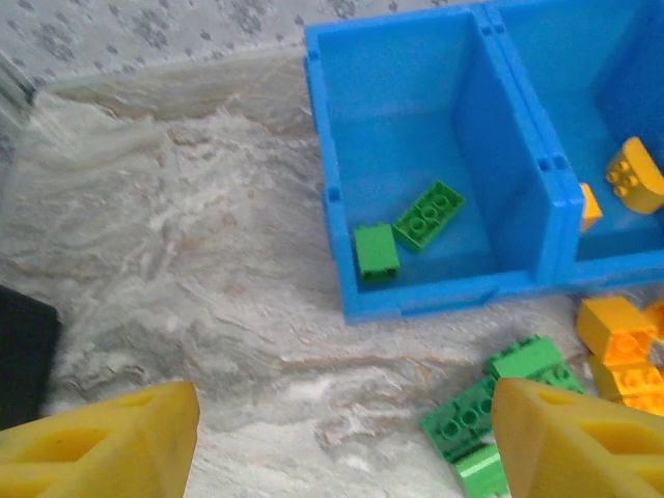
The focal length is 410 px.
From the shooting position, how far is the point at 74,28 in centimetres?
46.5

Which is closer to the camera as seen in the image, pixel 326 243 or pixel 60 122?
pixel 326 243

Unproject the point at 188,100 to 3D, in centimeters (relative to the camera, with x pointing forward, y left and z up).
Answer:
(47.0, 17.3, 17.4)

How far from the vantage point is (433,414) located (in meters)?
0.29

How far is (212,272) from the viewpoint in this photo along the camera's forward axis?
37.6cm

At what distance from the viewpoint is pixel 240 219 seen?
1.304ft

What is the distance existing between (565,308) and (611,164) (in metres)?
0.15

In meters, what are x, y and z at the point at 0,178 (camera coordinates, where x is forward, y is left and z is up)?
(0.461, 0.386, 0.081)

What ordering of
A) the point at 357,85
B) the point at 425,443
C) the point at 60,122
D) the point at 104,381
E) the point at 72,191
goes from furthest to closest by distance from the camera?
the point at 60,122
the point at 72,191
the point at 357,85
the point at 104,381
the point at 425,443

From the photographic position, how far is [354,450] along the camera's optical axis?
305 mm

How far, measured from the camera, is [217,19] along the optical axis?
476 millimetres

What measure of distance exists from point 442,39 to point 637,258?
0.24 metres

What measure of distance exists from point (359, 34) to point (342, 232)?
0.19m

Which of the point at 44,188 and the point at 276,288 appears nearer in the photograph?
the point at 276,288

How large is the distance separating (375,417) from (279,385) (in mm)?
80

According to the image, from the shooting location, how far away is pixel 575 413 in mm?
71

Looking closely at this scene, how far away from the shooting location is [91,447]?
69mm
